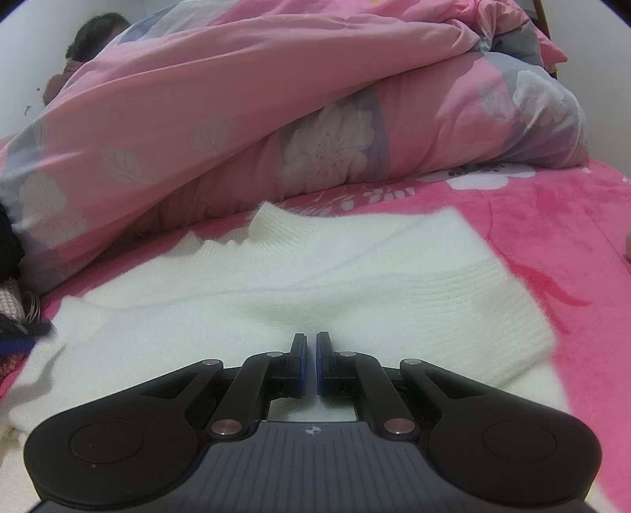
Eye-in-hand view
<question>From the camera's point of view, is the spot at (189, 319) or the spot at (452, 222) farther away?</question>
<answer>spot at (452, 222)</answer>
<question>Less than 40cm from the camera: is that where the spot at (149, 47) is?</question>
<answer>Yep.</answer>
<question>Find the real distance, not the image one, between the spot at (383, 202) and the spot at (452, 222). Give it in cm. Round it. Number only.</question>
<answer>12</answer>
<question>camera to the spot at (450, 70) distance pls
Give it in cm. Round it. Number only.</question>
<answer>31</answer>
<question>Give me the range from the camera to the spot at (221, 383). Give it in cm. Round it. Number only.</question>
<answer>8</answer>
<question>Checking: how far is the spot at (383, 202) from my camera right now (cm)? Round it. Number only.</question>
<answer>32</answer>
